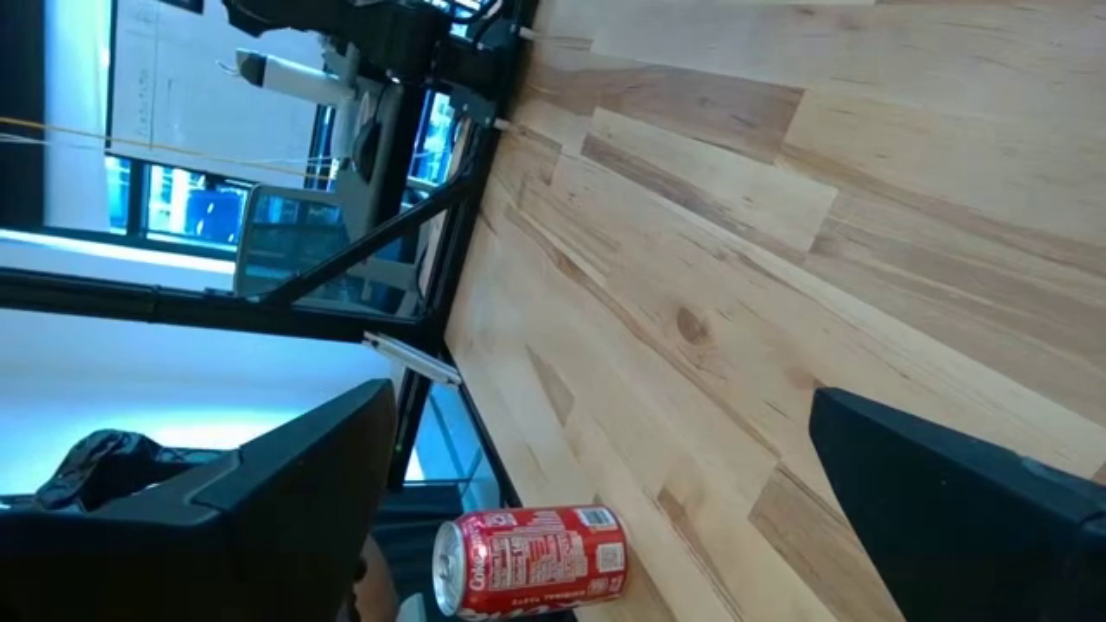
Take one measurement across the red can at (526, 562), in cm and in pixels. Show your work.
True size ≈ 12.9 cm
Endpoints: (434, 568), (626, 556)
Size in the image = √((626 − 434)² + (568 − 556)²) = 192 px
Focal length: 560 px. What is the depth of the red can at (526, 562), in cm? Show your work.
Distance from the camera = focal length × true size ÷ size in the image = 560 × 12.9 ÷ 192 = 37.6 cm
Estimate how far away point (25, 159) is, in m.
2.56
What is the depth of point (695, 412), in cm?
35.2
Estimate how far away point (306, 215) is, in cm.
241.1
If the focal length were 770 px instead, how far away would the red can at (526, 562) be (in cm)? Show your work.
Distance from the camera = focal length × true size ÷ size in the image = 770 × 12.9 ÷ 192 = 51.7 cm
